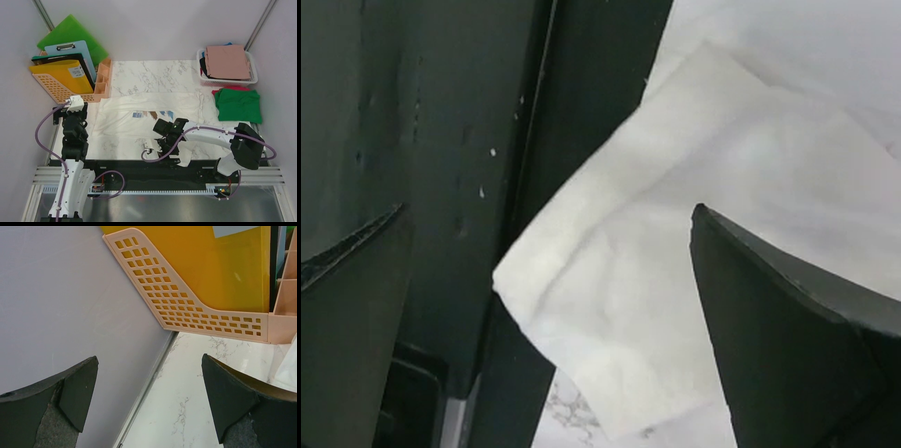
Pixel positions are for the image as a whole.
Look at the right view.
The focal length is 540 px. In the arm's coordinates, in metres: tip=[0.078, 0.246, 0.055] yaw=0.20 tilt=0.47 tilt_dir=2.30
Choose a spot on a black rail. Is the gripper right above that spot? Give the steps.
Black rail: pixel (450, 22)
Going straight down, the gripper lands at: (586, 146)
Offset right in the picture ≈ -0.045 m
Offset up in the picture ≈ 0.043 m
Picture right, in the arm's axes = (cos(yaw), sin(yaw)) = (cos(0.20), sin(0.20)) = (0.980, 0.199)
Picture up, in the arm's axes = (-sin(yaw), cos(yaw)) = (-0.199, 0.980)
Move = offset right × picture right + offset up × picture up = -0.045 × (0.980, 0.199) + 0.043 × (-0.199, 0.980) = (-0.053, 0.033) m
New position = tip + move = (0.078, 0.246) + (-0.053, 0.033) = (0.025, 0.279) m
Length of the move = √((-0.053)² + 0.033²) = 0.062 m
Lined up (within 0.02 m)? 0.062 ≥ 0.02, so no
